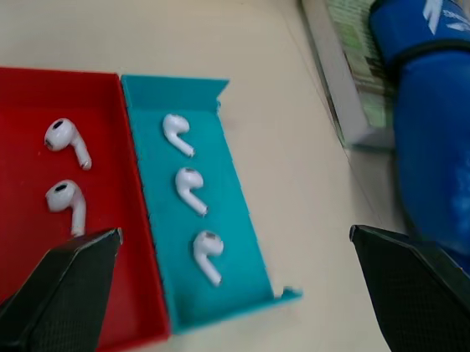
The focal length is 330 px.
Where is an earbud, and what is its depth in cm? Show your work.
Pixel: (64, 196)
Endpoints: (53, 186), (85, 221)
Apparent span = √((85 − 53)² + (221 − 186)²) = 47 px
Physical span ≈ 2.5 cm
Depth = focal length × physical span / apparent span = 330 × 2.5 / 47 = 17.6 cm
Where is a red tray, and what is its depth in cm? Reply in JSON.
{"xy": [21, 158], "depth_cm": 19.2}
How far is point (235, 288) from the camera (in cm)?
20.9
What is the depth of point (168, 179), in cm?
22.1
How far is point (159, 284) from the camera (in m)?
0.164
